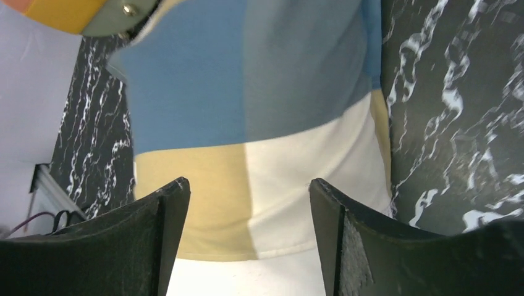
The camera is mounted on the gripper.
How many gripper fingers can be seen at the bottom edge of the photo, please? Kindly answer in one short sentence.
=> There are two gripper fingers.
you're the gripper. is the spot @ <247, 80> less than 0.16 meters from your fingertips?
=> Yes
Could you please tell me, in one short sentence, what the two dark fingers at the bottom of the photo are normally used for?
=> They are normally used for gripping and holding objects.
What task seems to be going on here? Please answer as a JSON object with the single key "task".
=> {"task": "handling or folding a piece of fabric"}
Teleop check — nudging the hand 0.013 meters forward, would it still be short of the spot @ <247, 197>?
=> Yes
